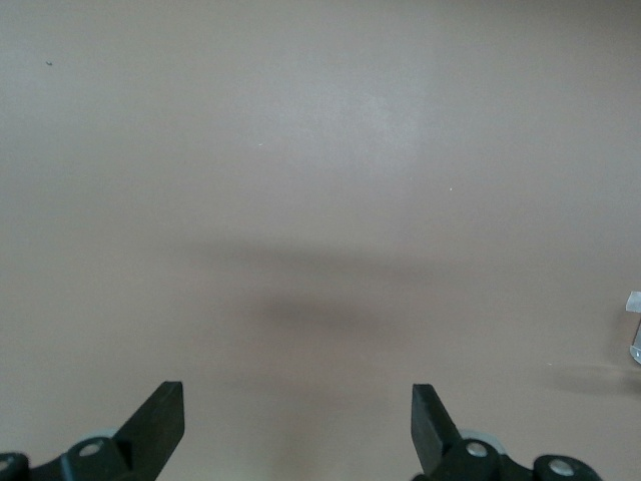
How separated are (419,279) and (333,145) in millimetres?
224

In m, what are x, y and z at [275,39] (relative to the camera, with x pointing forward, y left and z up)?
(0.499, 0.062, 0.265)

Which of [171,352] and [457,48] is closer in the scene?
[457,48]

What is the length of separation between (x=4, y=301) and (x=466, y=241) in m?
0.70

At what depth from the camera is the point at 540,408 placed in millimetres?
592

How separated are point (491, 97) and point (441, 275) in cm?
24.6

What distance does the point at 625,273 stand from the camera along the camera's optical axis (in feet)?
1.78

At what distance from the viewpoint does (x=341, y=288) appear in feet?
1.86

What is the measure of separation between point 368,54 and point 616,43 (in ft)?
1.02

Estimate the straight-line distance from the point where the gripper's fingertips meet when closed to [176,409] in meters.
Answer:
0.05

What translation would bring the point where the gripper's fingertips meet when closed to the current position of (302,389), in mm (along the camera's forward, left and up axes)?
(440, 22, -163)

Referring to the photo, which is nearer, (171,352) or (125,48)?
(125,48)

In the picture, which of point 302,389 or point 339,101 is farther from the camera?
point 302,389

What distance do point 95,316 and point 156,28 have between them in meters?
0.42

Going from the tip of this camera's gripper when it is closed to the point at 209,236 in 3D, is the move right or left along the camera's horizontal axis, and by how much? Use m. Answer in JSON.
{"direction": "left", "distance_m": 0.153}

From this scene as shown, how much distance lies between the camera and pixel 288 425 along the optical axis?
24.36 inches

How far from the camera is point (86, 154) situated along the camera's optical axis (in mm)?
541

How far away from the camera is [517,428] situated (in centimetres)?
60.1

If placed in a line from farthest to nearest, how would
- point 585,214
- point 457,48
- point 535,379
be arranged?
point 535,379, point 585,214, point 457,48

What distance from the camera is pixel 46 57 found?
1.687 feet

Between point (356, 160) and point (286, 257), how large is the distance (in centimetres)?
16.6

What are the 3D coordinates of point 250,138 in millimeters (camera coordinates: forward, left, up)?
(526, 99, 144)

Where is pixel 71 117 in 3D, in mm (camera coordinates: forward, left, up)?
(530, 347, 175)

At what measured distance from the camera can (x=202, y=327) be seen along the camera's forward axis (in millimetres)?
589

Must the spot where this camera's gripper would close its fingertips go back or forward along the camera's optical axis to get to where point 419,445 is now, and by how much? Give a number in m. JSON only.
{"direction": "back", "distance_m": 0.027}

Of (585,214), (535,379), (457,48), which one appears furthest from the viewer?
(535,379)

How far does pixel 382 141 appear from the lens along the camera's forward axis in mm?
521
